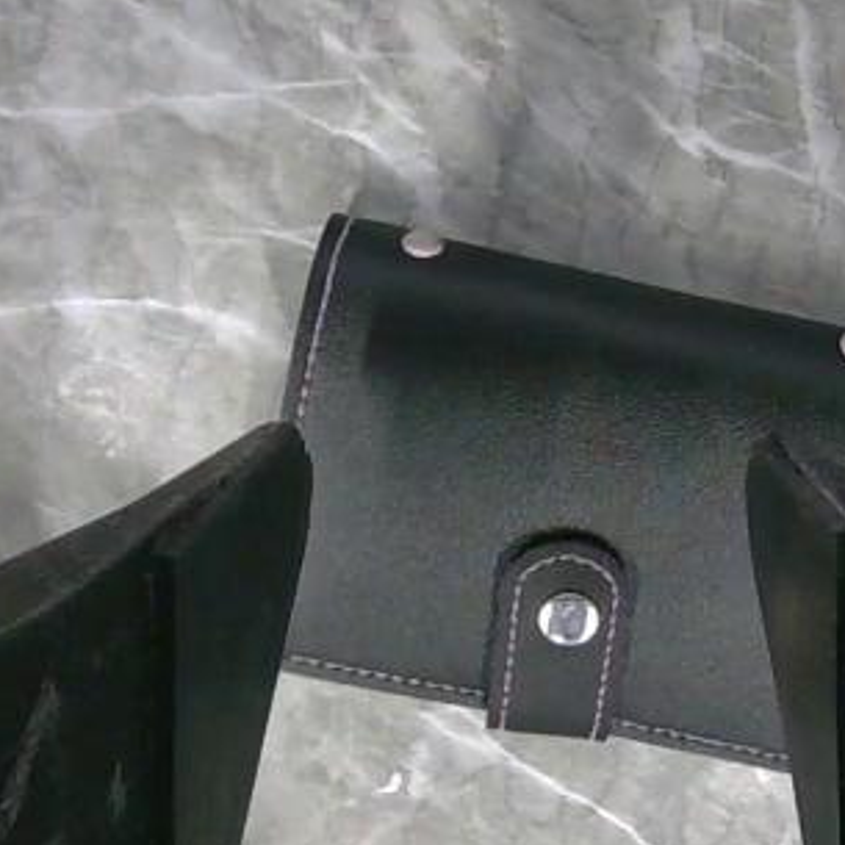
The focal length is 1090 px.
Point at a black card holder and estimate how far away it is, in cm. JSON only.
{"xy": [605, 469], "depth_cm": 17.8}
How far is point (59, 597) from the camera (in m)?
0.088
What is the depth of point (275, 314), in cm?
18.7
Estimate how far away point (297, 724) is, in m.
0.209
